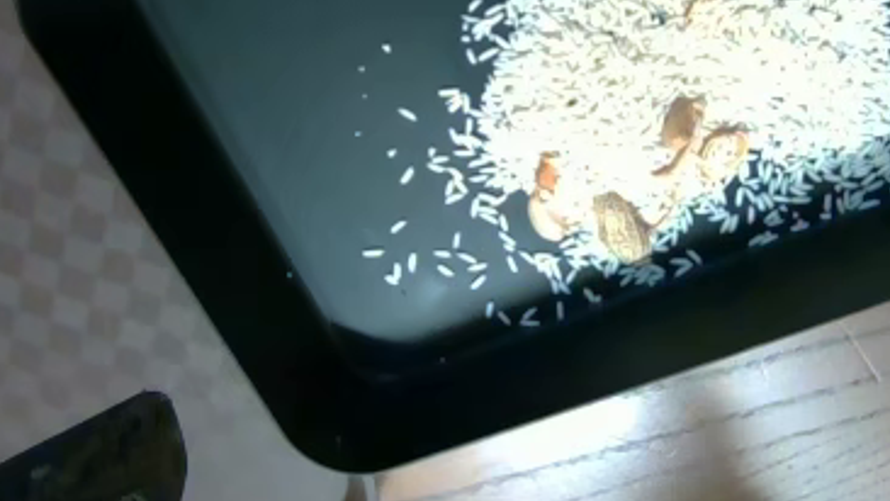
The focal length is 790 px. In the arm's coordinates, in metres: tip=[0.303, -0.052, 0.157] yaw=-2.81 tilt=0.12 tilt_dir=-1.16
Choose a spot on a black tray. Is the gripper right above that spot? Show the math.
Black tray: pixel (205, 49)
Where the gripper would land: (569, 132)
Error right in the image: about -0.116 m
Error up in the image: about 0.024 m
Image right, in the arm's axes = (cos(yaw), sin(yaw)) = (cos(-2.81), sin(-2.81)) = (-0.946, -0.326)
Image up, in the arm's axes = (-sin(yaw), cos(yaw)) = (0.326, -0.946)
Move = error right * image right + error up * image up = -0.116 * (-0.946, -0.326) + 0.024 * (0.326, -0.946) = (0.118, 0.015) m
Target = tip + move = (0.303, -0.052) + (0.118, 0.015) = (0.421, -0.037) m
Length of the move = sqrt(0.118^2 + 0.015^2) = 0.119 m
Lined up (within 0.02 m)? 0.119 >= 0.02, so no
